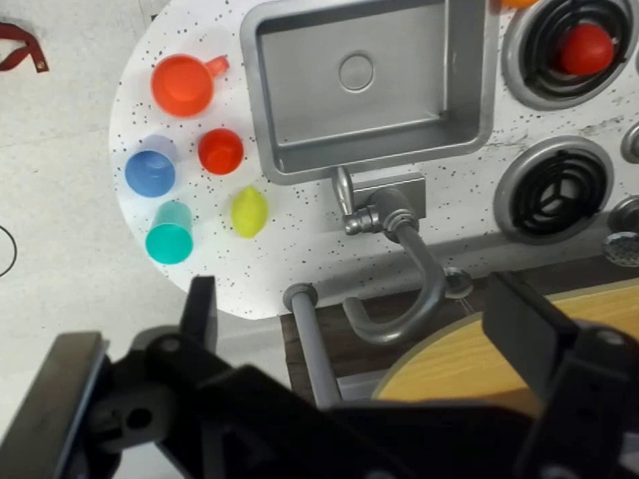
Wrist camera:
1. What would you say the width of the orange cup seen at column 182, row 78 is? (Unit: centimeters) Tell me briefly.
Roughly 5.7 centimeters.
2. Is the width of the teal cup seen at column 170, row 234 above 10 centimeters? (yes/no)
no
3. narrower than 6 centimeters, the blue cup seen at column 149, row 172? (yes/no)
yes
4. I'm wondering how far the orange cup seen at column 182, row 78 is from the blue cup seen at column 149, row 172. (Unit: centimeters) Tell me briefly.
That's roughly 9.0 centimeters.
